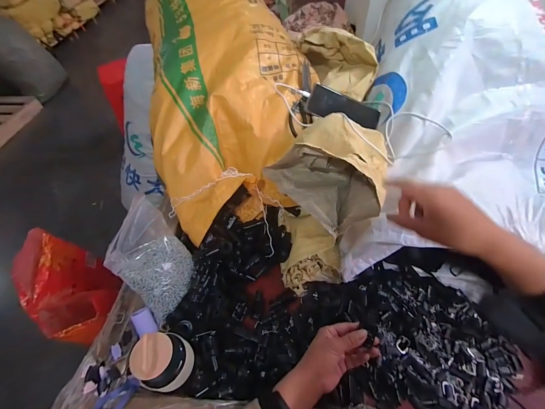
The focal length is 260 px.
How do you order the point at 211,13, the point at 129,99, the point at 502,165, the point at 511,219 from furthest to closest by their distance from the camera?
the point at 129,99, the point at 211,13, the point at 502,165, the point at 511,219

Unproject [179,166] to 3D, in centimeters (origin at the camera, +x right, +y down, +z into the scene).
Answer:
(-19.3, -7.8, 54.2)

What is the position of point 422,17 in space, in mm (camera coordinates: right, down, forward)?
(346, -431, 604)

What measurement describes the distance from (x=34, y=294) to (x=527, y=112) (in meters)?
1.099

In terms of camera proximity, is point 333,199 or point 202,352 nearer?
point 202,352

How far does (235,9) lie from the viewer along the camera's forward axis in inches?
25.79

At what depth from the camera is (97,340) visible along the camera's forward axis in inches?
18.80

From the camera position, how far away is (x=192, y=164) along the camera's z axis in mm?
541

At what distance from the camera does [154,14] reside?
0.754 meters

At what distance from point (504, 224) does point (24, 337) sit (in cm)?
176.4

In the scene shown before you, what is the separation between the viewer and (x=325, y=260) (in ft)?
1.755

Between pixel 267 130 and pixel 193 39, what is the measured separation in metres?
0.300

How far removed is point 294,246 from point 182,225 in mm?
251

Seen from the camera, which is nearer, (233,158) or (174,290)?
(174,290)

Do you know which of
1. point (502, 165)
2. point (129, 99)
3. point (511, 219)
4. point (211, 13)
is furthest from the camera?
point (129, 99)

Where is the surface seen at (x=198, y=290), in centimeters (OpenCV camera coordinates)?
(-14.3, 16.7, 50.8)

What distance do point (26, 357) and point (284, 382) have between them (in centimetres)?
145.2

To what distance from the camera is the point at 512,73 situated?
0.496 metres

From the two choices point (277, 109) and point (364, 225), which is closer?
point (364, 225)

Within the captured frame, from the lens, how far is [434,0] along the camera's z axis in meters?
0.604

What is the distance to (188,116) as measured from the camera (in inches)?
22.36

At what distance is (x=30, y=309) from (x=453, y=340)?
2.880ft

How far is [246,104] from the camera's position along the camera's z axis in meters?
0.549
